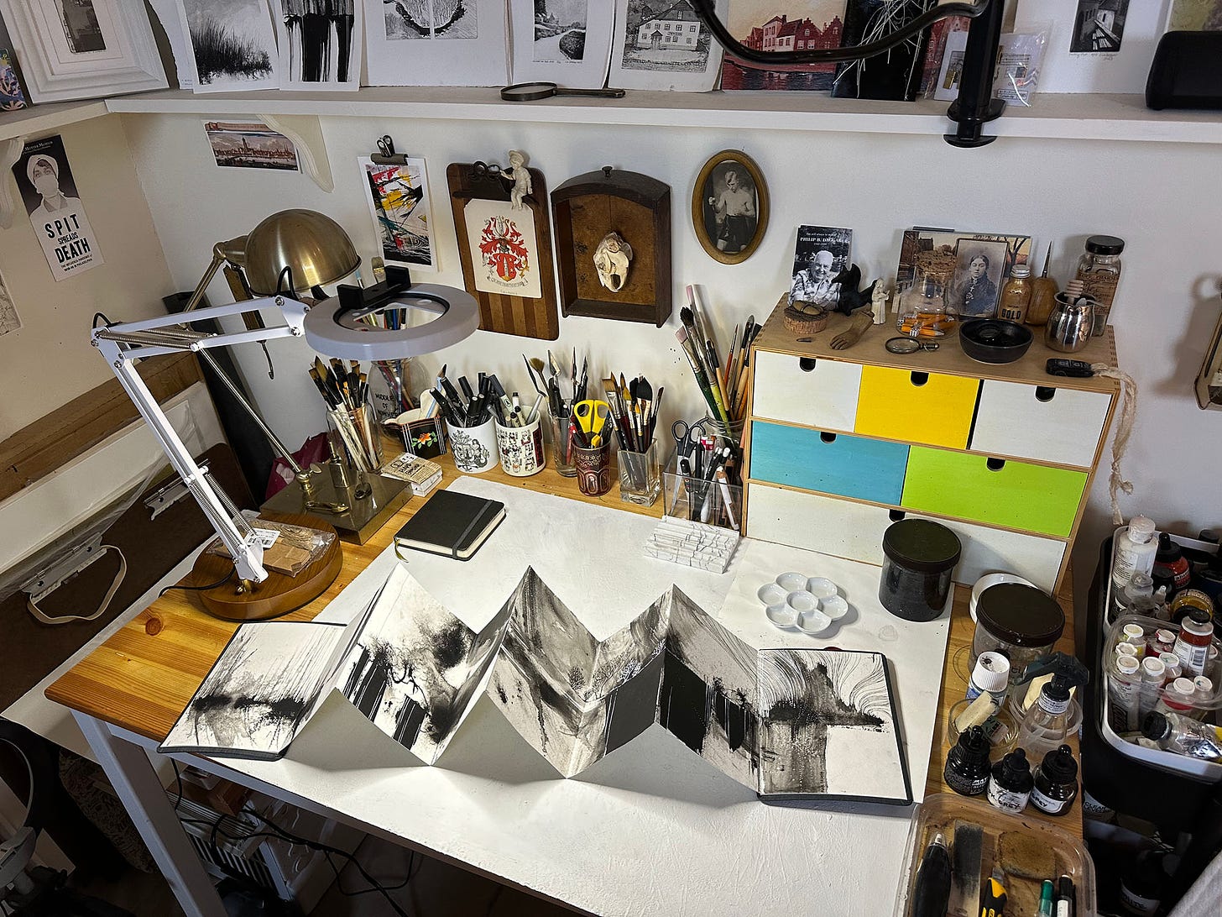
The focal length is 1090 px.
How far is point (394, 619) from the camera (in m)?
1.21
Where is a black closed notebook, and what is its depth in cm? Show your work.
Pixel: (451, 525)
Edge pixels: (395, 539), (503, 511)
Size in pixels = √((503 − 395)² + (539 − 511)²) = 112 px
Physical size ≈ 14.7 cm
Depth = focal length × physical size / size in pixels = 1090 × 14.7 / 112 = 143.1 cm
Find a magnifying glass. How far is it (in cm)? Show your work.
Pixel: (552, 91)
Edge pixels: (501, 91), (622, 93)
Size in pixels = √((622 − 501)² + (93 − 91)²) = 121 px
Physical size ≈ 14.2 cm
Depth = focal length × physical size / size in pixels = 1090 × 14.2 / 121 = 127.9 cm
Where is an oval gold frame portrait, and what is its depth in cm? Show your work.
Pixel: (705, 208)
Edge pixels: (725, 263), (729, 149)
Size in pixels = √((729 − 725)² + (263 − 149)²) = 114 px
Physical size ≈ 13.8 cm
Depth = focal length × physical size / size in pixels = 1090 × 13.8 / 114 = 131.9 cm
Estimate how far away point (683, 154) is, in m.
1.32
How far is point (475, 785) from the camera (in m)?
1.11
